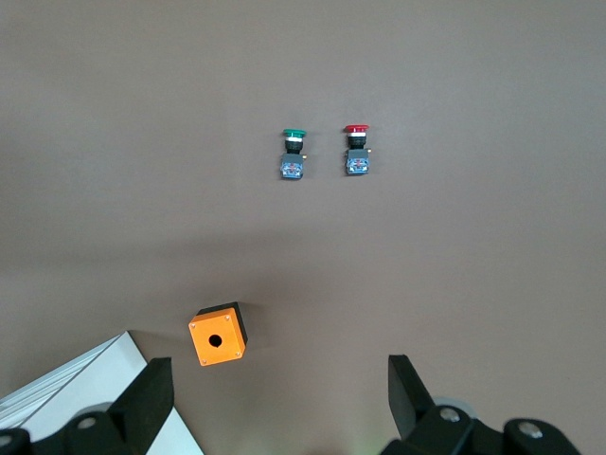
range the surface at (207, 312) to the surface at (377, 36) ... 21.3 in
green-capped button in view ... Yes
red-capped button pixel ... (357, 147)
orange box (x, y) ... (219, 333)
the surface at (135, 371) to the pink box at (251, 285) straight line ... Pink box not visible
